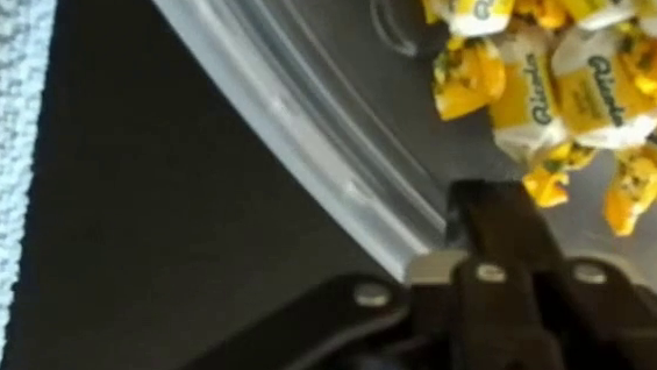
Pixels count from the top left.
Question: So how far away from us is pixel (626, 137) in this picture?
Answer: It's about 16.1cm away.

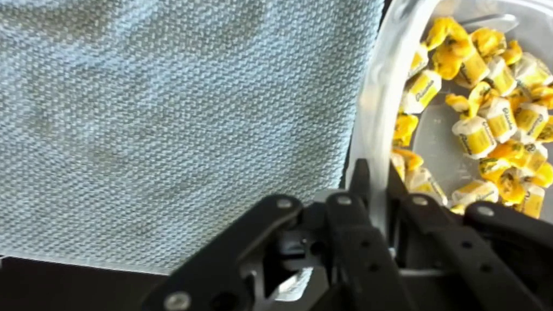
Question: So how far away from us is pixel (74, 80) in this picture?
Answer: It's about 26.2cm away.

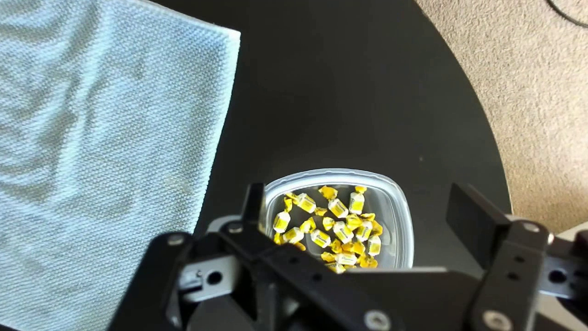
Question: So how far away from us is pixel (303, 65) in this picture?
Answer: It's about 38.0cm away.

